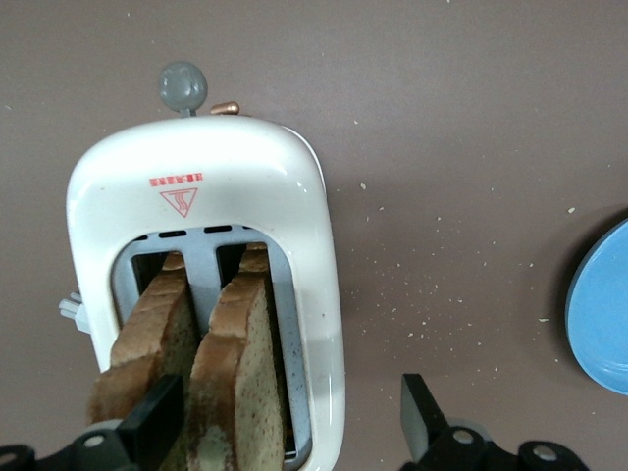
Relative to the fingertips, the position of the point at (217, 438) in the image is lower.
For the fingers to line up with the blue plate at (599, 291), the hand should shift 28 centimetres to the right.
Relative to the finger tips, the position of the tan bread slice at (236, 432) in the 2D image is lower.
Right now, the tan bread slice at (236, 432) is 4 centimetres from the gripper tips.
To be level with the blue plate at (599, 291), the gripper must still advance 20 centimetres.
